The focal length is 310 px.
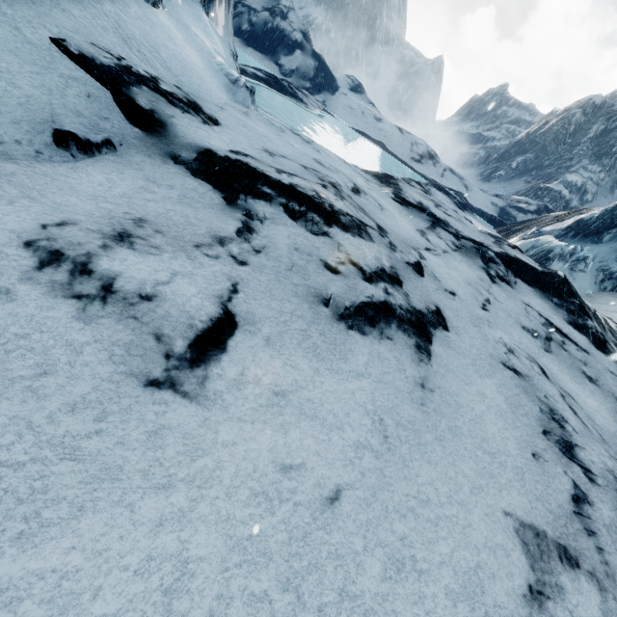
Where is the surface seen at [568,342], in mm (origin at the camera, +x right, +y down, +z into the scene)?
(7027, 926, 8344)

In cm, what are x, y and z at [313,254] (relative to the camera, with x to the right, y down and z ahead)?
(7, -73, 416)

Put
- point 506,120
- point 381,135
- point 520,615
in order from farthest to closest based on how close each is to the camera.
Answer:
point 506,120 → point 381,135 → point 520,615

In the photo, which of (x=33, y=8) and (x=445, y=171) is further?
(x=445, y=171)

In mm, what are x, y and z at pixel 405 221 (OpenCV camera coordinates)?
(3025, -2724, 9633)

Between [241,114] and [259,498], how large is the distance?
919cm

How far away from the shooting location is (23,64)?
11.3ft

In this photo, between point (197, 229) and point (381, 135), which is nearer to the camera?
point (197, 229)

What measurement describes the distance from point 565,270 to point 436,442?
20.2m

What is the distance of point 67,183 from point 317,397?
3139 mm

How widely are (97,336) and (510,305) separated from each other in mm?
9241

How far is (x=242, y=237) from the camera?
3.64m

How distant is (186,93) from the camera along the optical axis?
6.45 meters

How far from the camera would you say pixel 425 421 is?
128 inches

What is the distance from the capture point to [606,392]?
730 cm

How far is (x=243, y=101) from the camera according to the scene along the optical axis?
9.10 meters

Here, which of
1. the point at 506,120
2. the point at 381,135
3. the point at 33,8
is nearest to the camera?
the point at 33,8

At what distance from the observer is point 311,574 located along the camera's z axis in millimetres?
1739

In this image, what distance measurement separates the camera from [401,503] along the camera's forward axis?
7.81ft

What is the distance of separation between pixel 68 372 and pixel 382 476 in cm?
231

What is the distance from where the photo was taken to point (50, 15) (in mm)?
4215

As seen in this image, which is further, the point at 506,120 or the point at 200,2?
the point at 506,120

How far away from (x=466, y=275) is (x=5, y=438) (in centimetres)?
899
